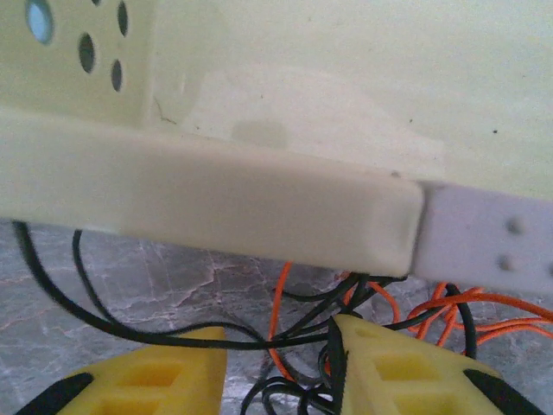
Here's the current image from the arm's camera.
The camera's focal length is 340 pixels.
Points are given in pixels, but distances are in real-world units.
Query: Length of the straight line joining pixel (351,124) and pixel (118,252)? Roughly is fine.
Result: About 9 cm, straight-line.
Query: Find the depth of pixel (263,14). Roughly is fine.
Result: Around 11 cm.
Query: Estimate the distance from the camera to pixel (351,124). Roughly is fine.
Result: 12 cm, roughly.
